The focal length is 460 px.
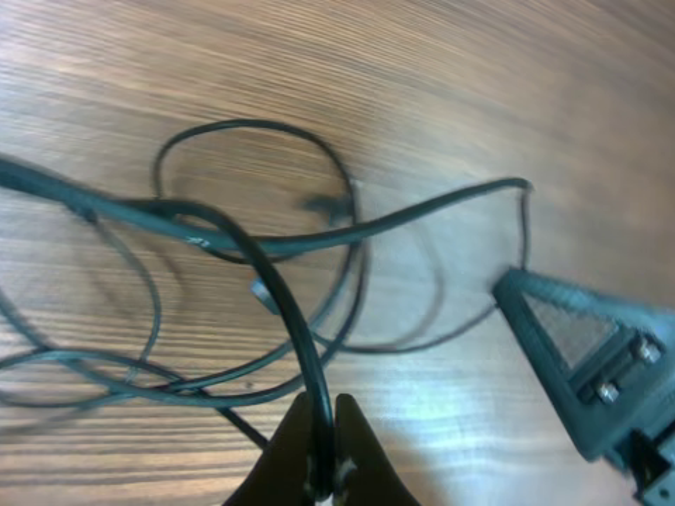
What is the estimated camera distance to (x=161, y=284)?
27.6 centimetres

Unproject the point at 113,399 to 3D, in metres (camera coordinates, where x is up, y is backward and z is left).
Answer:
(-0.093, -0.284, 0.142)

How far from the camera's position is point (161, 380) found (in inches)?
11.49

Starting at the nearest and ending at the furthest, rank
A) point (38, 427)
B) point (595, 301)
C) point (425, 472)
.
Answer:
point (595, 301) → point (38, 427) → point (425, 472)

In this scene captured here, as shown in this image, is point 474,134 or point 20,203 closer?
point 20,203

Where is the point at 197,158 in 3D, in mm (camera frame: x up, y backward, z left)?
(56, -266, 82)

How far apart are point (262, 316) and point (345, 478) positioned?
0.252 m

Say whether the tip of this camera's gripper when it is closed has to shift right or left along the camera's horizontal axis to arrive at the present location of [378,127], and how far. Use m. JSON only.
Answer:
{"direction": "right", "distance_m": 0.030}

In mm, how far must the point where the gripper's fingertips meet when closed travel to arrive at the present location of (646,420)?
142

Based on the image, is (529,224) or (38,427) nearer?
(38,427)

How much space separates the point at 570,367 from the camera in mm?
187

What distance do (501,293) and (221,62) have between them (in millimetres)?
196

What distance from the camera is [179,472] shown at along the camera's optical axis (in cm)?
31.5

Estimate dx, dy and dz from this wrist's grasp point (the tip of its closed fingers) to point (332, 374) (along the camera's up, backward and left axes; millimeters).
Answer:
(-57, -247, 1)

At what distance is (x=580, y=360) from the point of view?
186mm

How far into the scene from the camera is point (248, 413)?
12.73 inches

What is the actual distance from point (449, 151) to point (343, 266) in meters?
0.113

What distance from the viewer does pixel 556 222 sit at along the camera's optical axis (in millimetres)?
390

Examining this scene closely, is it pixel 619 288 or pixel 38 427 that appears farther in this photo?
pixel 619 288

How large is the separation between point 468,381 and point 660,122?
0.287 metres

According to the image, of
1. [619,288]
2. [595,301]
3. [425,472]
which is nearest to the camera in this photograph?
[595,301]

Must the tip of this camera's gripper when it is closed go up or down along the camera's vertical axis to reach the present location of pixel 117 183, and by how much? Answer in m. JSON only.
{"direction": "up", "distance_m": 0.073}

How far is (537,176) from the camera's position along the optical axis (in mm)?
369

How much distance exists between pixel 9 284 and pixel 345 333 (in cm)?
21.2

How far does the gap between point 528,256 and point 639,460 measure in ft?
0.756

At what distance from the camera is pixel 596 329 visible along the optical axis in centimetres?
18.6

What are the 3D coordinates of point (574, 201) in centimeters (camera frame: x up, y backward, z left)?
(4.4, -39.3, -20.3)
